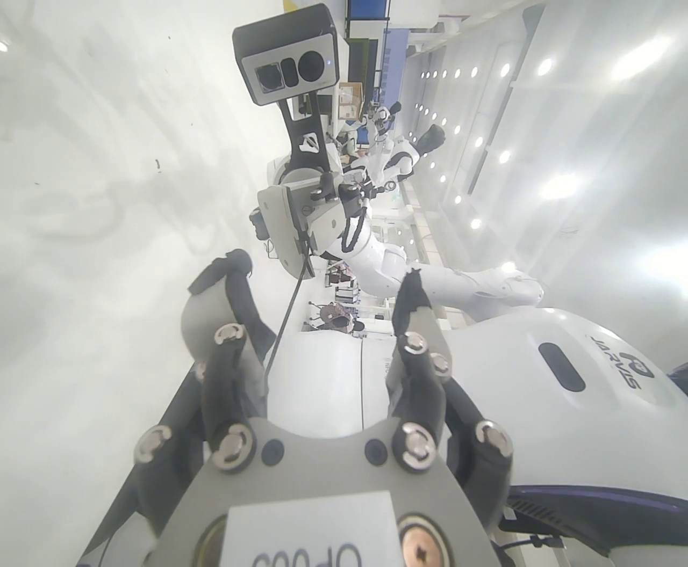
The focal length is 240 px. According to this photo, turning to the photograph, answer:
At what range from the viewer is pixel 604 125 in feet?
10.95

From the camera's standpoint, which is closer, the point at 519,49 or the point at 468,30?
the point at 519,49

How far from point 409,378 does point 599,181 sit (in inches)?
207.30

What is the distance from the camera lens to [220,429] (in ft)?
0.21

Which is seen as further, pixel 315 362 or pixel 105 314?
pixel 315 362

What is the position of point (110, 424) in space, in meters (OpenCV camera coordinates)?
(-0.187, 0.122, 0.204)

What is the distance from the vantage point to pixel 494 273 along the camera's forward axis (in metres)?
0.50

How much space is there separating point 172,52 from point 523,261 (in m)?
5.67

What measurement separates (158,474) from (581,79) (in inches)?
235.54

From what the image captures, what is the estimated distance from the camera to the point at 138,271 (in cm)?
21.8

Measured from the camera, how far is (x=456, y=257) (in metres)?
5.47

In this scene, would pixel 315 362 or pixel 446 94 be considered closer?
pixel 315 362

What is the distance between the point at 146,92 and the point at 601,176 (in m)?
5.27

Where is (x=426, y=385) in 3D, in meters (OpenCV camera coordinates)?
(0.030, 0.033, 0.075)

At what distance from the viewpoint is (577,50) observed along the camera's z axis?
3601mm

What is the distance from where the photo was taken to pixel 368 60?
243.3cm

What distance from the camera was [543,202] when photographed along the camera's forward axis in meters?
4.13
